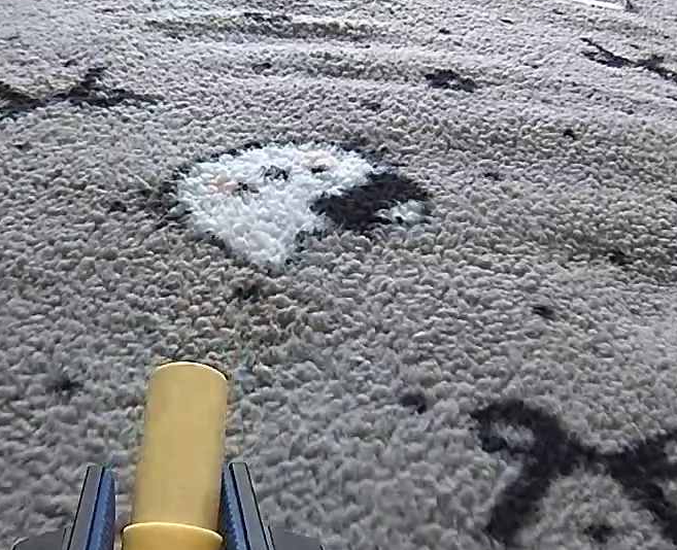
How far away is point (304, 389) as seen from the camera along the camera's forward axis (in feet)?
0.58

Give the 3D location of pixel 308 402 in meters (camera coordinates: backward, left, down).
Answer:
(-0.172, 0.008, 0.035)

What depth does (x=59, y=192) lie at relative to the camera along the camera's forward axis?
22.8 centimetres

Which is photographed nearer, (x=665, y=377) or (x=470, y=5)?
(x=665, y=377)

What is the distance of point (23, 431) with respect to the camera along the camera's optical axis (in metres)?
0.15

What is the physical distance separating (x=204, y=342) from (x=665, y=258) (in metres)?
0.20

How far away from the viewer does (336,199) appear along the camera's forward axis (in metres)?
0.24

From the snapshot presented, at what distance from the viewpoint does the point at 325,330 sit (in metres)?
0.19

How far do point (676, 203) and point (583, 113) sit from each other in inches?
2.89

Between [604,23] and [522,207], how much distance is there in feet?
0.98

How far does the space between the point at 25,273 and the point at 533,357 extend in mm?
170

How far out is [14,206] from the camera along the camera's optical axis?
219mm

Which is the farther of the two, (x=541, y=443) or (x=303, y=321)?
(x=303, y=321)

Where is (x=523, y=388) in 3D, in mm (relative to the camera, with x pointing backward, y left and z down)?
(-185, -57, 32)

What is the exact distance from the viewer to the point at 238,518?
0.09 meters

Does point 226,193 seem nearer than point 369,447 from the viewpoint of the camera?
No

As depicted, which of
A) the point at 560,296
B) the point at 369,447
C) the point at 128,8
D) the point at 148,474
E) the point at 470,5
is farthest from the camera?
the point at 470,5

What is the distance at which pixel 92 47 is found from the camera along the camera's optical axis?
32.4 cm

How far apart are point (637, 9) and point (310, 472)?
21.02 inches

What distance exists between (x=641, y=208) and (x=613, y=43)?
0.716 ft

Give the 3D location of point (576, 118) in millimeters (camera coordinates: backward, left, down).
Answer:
(-318, -131, -83)

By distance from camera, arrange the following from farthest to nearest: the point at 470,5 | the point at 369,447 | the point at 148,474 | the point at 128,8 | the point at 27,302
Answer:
1. the point at 470,5
2. the point at 128,8
3. the point at 27,302
4. the point at 369,447
5. the point at 148,474

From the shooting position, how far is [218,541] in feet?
0.32
